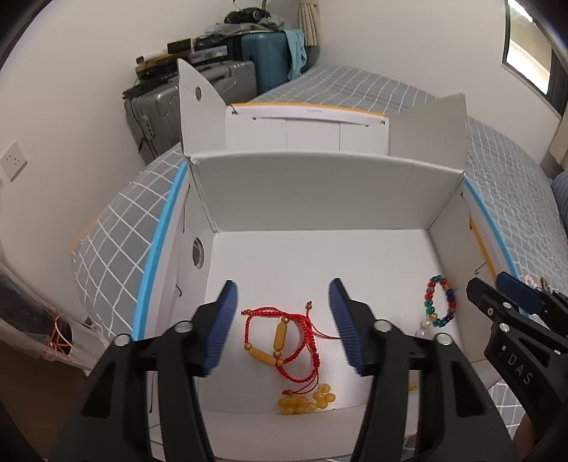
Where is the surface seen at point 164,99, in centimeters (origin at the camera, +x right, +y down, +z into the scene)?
(-31.0, -35.2, 43.2)

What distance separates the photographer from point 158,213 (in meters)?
0.299

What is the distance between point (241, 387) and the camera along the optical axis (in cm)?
17.5

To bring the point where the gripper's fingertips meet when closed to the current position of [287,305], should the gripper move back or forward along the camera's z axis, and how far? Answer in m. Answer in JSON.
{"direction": "forward", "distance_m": 0.098}

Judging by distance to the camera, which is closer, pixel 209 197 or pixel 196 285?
pixel 196 285

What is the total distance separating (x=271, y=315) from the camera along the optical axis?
0.219m

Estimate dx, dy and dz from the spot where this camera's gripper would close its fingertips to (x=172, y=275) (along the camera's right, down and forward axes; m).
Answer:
(-0.084, -0.002, 0.020)

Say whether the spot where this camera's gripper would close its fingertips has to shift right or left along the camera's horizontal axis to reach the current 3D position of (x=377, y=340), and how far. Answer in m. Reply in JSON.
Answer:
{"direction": "right", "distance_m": 0.036}

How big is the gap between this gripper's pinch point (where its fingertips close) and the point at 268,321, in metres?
0.105

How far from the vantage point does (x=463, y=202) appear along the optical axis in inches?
8.20

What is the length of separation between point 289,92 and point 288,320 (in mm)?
770

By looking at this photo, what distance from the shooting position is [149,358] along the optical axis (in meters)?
0.061

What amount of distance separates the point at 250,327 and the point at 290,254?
100 millimetres

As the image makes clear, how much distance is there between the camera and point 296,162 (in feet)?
0.659

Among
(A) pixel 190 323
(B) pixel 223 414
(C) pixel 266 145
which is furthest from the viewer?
(C) pixel 266 145

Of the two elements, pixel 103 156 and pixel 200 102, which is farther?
pixel 103 156

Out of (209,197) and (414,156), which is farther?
(414,156)

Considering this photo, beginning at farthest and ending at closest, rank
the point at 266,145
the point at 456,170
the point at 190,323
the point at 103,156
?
1. the point at 103,156
2. the point at 266,145
3. the point at 456,170
4. the point at 190,323

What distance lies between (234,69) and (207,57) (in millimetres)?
116

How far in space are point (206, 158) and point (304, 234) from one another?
15.6cm

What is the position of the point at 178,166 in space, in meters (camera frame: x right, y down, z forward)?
(-0.200, -0.128, 0.371)

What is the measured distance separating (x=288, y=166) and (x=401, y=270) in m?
0.195

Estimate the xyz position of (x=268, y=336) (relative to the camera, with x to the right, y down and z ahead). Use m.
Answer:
(-0.015, 0.105, 0.207)

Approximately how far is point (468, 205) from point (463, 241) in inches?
1.81

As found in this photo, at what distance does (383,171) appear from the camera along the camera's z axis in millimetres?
209

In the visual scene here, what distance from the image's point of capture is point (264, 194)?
0.233 meters

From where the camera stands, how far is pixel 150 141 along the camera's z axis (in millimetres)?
539
